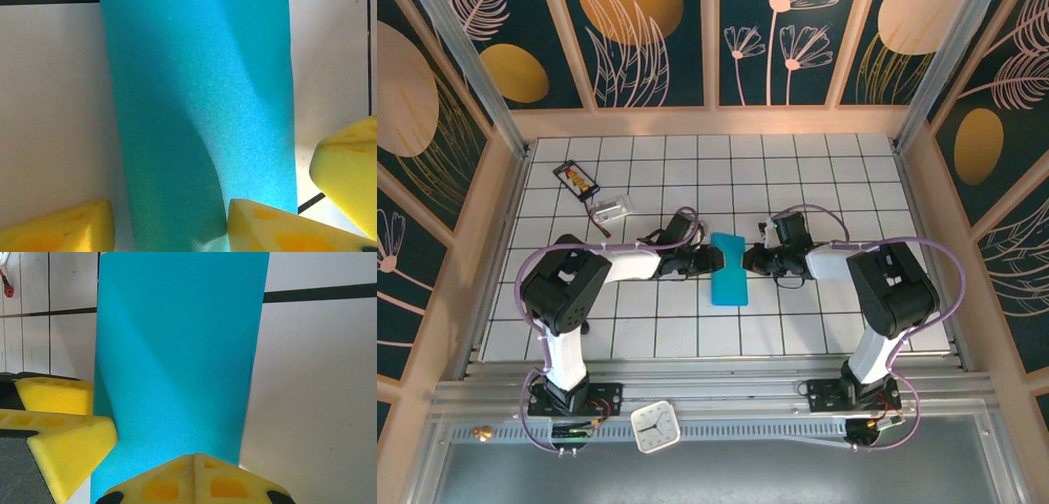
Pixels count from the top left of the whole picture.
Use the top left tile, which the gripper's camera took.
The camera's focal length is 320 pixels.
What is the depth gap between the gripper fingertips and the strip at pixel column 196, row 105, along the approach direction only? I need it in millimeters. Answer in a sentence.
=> In the pointing direction, the distance still to close between the jaws and the strip at pixel column 196, row 105 is 20 millimeters.
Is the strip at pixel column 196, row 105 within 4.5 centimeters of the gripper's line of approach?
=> yes
